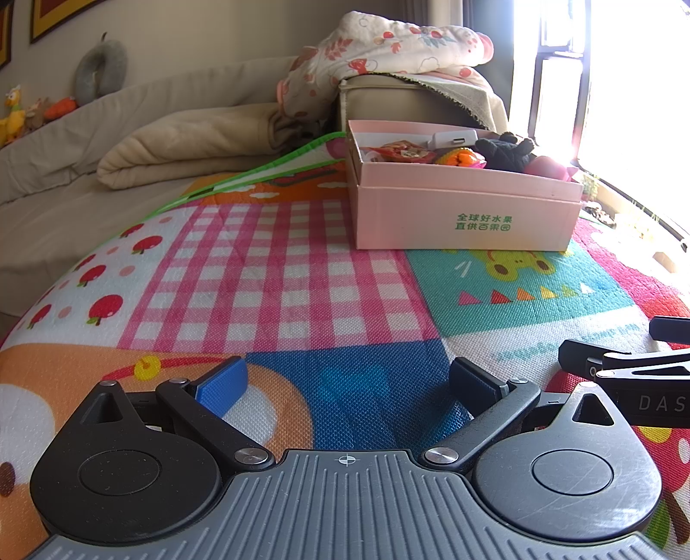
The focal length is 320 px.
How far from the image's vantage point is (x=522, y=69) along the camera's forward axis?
7.806 feet

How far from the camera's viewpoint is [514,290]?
7.94 inches

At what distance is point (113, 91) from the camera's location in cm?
82.8

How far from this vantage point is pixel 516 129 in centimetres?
278.1

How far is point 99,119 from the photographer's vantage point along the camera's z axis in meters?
0.787

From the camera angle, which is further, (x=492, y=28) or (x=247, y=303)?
(x=492, y=28)

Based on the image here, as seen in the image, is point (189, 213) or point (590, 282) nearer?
point (590, 282)

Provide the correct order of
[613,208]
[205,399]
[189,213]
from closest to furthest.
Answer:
[205,399] < [189,213] < [613,208]

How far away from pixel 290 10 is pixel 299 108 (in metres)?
0.788

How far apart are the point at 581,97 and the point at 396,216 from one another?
275.7 centimetres

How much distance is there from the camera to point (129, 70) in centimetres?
83.9

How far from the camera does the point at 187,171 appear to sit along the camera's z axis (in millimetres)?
583

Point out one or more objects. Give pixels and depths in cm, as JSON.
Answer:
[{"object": "pink cardboard box", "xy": [466, 215], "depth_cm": 22.1}, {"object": "folded blanket", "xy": [186, 147], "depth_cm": 54.6}, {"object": "colourful play mat", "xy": [277, 281], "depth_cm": 21.1}]

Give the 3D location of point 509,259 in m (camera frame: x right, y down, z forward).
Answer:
(0.130, -0.020, 0.234)

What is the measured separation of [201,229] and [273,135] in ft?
1.200

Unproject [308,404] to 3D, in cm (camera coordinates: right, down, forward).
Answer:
(-1.7, 5.4, 13.9)

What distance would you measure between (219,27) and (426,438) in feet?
4.408

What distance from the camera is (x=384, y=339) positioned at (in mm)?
170
